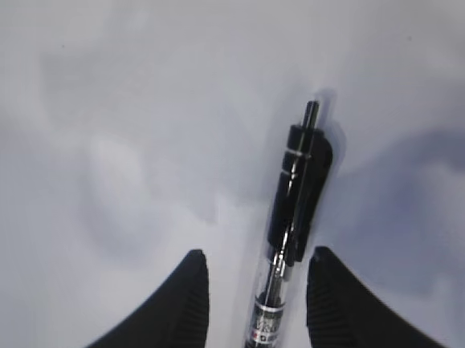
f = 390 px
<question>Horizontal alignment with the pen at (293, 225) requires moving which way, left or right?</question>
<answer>Right.</answer>
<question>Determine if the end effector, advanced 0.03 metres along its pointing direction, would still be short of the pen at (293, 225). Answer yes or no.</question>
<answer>No.</answer>
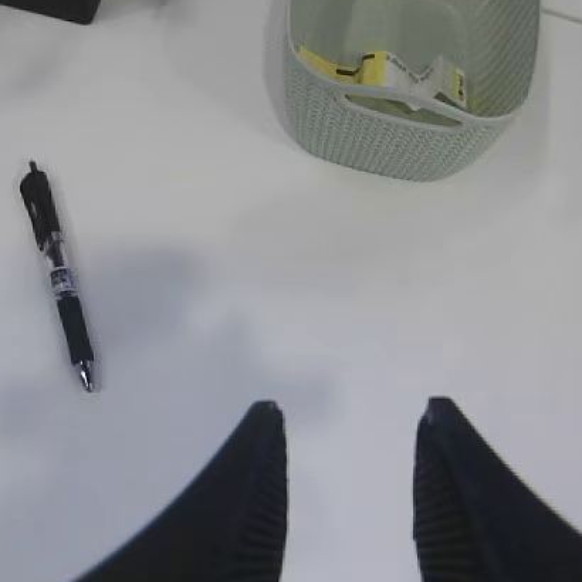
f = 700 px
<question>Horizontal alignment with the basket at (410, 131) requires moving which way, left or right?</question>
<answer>Right.</answer>
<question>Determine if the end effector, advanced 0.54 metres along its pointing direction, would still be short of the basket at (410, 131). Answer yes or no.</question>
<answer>No.</answer>
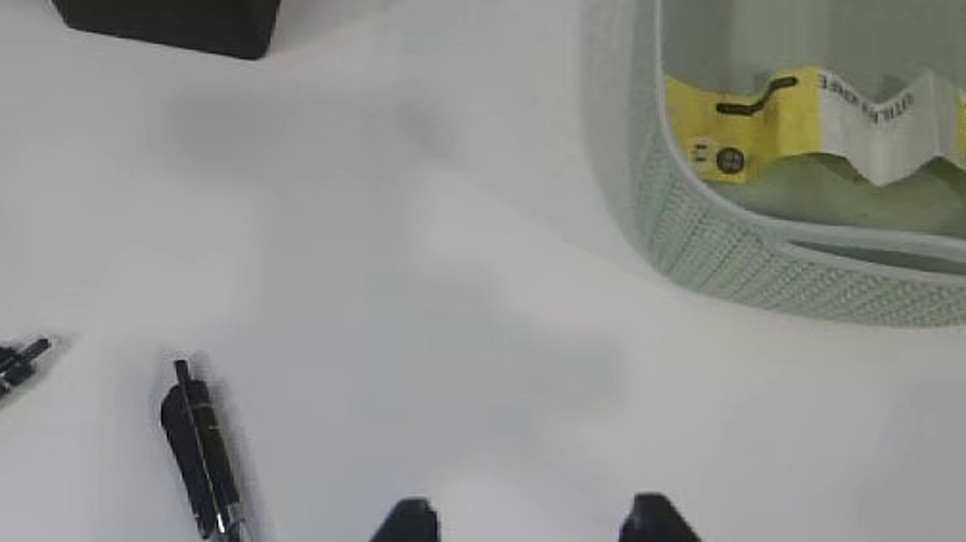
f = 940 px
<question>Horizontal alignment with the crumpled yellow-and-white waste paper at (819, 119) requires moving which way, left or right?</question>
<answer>Right.</answer>
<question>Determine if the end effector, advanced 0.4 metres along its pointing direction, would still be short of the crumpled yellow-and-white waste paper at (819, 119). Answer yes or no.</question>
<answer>No.</answer>
